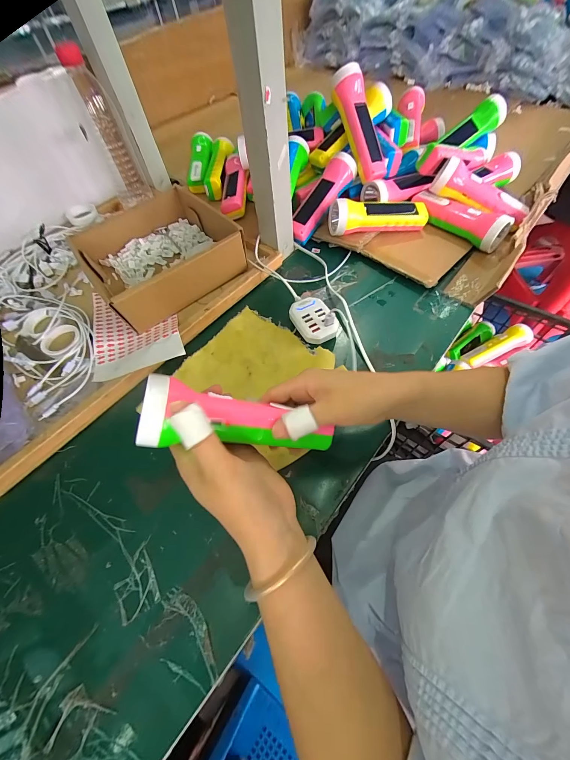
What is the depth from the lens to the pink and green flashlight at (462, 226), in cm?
48.6
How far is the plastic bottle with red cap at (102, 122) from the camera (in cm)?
50.3
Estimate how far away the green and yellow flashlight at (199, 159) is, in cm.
63.3
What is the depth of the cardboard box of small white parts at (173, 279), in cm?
46.1
